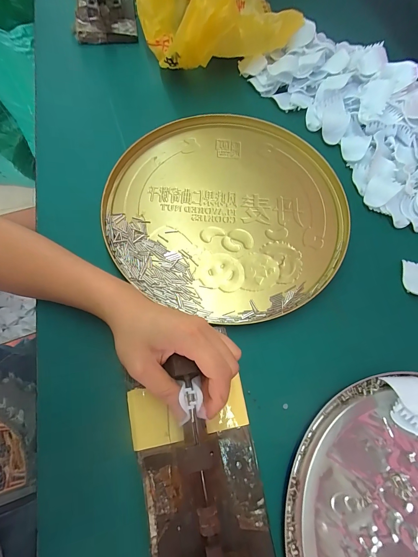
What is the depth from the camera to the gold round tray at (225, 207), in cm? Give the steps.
Edges: (100, 219), (350, 219)
Physical size parallel to the image plane: about 32.0 cm
Size in pixels = 350 - 100 = 250 px
Focal length: about 280 px
Depth = focal length * physical size / size in pixels = 280 * 32.0 / 250 = 35.8 cm
